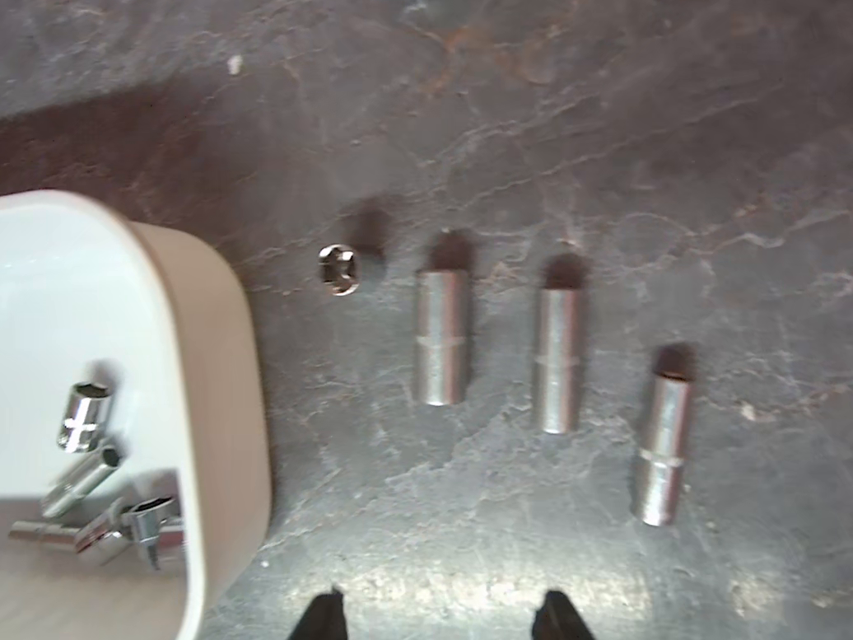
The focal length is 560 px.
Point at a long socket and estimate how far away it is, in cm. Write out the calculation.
Location: (438, 286)
Edges: (441, 270), (441, 404)
Apparent size = 404 − 270 = 134 px
Real size ≈ 4.5 cm
Depth = focal length × real size / apparent size = 560 × 4.5 / 134 = 18.8 cm
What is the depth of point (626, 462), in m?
0.204
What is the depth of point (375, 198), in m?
0.221
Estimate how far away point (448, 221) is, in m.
0.214
